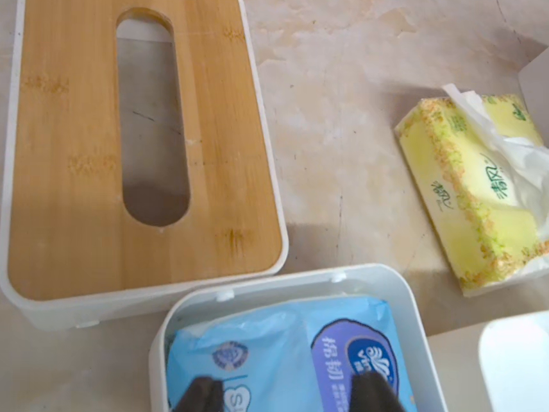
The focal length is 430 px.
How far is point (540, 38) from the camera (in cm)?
49.5
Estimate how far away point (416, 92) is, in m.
0.378
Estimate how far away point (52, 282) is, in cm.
16.9
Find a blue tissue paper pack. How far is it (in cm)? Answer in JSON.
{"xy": [287, 353], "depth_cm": 18.2}
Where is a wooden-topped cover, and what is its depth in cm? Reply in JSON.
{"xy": [81, 249], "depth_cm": 17.7}
